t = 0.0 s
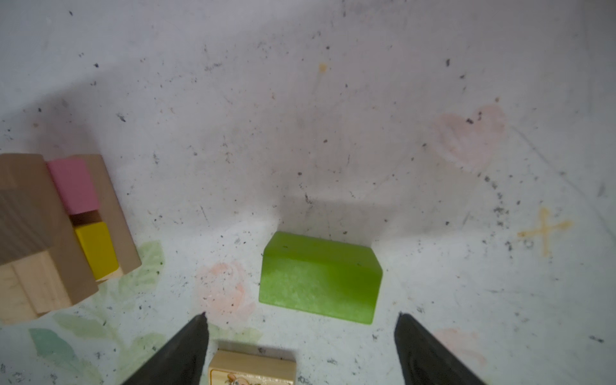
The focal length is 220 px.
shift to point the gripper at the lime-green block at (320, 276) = right: 1.1 cm, up: 0.9 cm
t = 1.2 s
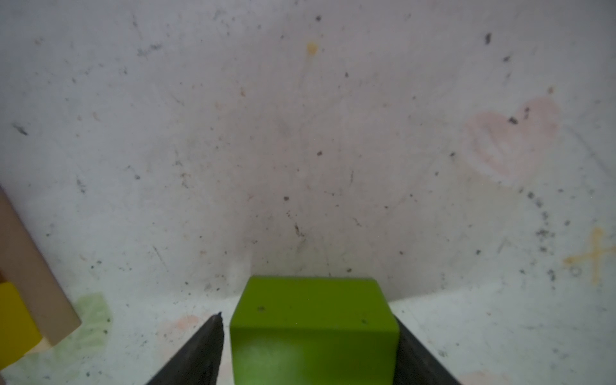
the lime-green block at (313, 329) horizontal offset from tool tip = right: 0.5 cm
